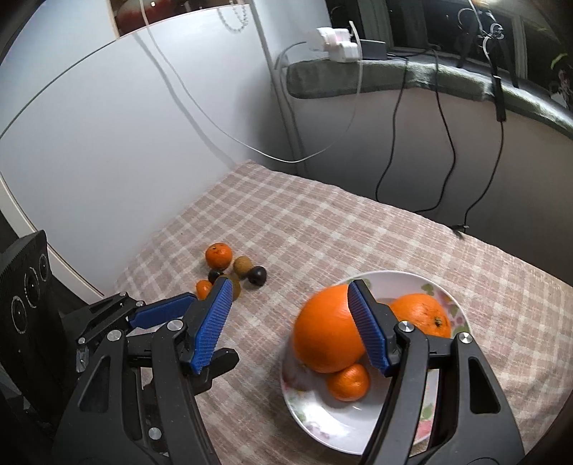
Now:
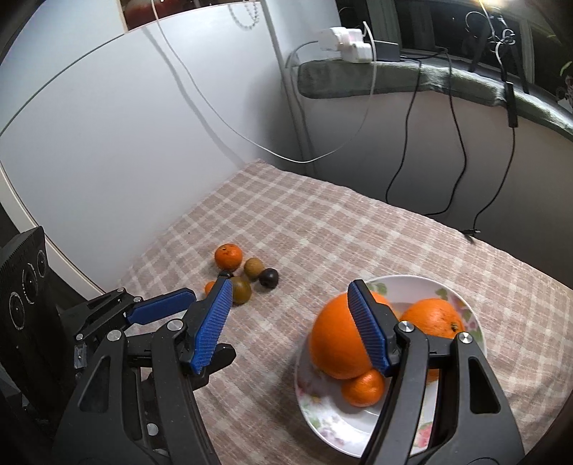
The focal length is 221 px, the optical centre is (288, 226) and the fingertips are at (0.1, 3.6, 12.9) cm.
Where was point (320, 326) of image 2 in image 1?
[305, 321]
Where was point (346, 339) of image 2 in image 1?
[330, 334]
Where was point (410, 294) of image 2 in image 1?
[395, 289]
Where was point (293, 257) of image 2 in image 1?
[281, 254]
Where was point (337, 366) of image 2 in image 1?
[319, 359]
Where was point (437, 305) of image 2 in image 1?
[420, 300]
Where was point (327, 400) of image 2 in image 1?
[313, 394]
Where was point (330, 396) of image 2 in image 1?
[315, 390]
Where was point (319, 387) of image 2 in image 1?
[304, 381]
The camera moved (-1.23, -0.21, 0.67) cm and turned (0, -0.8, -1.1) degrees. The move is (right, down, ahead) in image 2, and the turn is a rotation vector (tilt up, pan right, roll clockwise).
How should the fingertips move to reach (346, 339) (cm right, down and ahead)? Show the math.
Match in image 1: (330, 334)
Lens distortion: too large to triangulate
Depth ~ 12.9 cm
Right of the camera ~ 3.9 cm
Down from the camera ~ 7.5 cm
From the fingertips = (right, down, depth) - fingertips = (3.9, 7.5, 12.9) - (0.1, 3.6, 12.9) = (3.8, 3.9, 0.0) cm
Between the fingers? no
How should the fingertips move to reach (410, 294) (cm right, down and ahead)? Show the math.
Match in image 1: (395, 289)
Lens distortion: too large to triangulate
Depth ~ 18.5 cm
Right of the camera ~ 12.0 cm
Down from the camera ~ 6.7 cm
From the fingertips = (right, down, depth) - fingertips = (12.0, 6.7, 18.5) - (0.1, 3.6, 12.9) = (11.9, 3.1, 5.6) cm
Between the fingers? no
